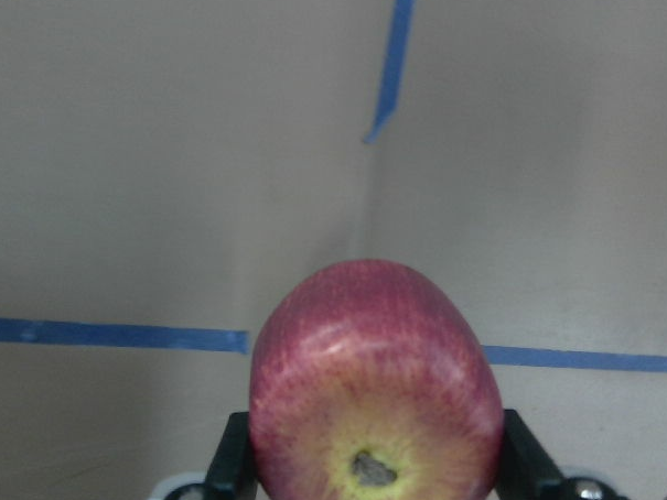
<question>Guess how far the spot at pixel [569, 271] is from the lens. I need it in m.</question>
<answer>Close to 0.279 m.</answer>
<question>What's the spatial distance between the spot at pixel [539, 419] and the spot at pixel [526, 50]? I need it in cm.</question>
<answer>My estimate is 19.7 cm.</answer>
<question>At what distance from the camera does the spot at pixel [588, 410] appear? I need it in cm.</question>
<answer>The spot at pixel [588, 410] sits about 29.2 cm away.</answer>
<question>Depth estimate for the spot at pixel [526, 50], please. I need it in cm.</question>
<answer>It's roughly 25.8 cm from the lens.</answer>
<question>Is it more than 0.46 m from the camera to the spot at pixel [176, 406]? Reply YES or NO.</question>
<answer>NO.</answer>
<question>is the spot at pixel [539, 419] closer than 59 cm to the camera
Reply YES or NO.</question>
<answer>YES.</answer>
